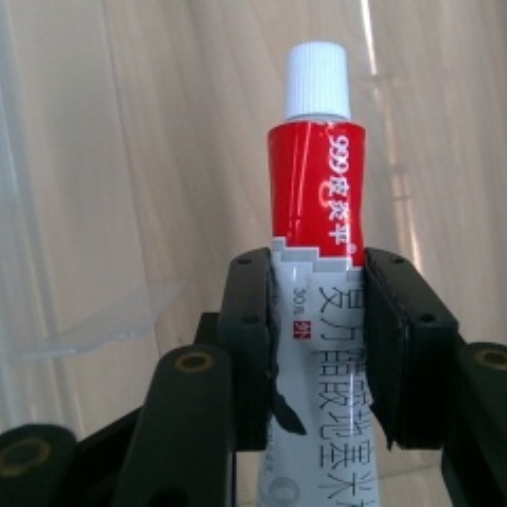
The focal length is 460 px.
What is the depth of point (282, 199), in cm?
9.6
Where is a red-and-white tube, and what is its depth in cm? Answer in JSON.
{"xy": [317, 472], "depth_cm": 9.1}
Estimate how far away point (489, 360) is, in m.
0.071
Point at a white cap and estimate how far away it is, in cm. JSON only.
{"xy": [317, 98], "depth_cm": 9.5}
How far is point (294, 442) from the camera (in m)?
0.091
